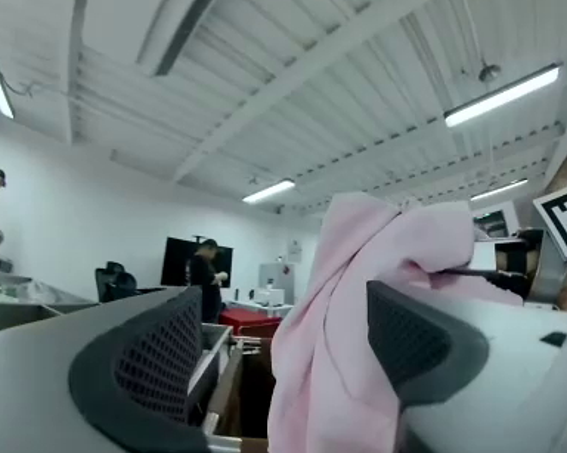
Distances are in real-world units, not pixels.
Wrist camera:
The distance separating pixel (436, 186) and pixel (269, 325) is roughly 4.12 metres.
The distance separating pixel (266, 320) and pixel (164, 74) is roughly 2.82 metres.
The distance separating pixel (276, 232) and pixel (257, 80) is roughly 3.82 metres.
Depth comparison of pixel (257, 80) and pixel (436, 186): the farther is pixel (436, 186).
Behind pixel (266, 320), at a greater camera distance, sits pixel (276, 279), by 1.80 metres.
